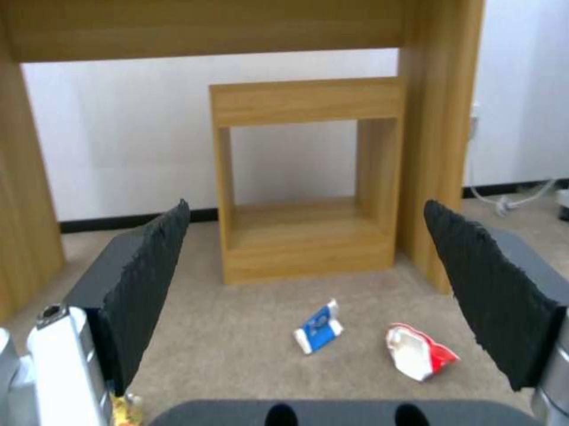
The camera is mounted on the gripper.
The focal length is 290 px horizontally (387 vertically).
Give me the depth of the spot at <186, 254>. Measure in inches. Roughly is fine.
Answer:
Depth: 44 inches.
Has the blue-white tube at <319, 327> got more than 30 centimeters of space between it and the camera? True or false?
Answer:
True.
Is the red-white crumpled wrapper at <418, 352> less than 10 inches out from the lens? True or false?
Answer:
False.
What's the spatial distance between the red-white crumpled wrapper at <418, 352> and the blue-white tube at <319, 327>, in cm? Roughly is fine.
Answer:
approx 22 centimeters
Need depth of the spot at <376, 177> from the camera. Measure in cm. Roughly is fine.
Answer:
103 centimeters or so.
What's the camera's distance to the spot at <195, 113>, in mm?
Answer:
Somewhere near 1268 millimeters.
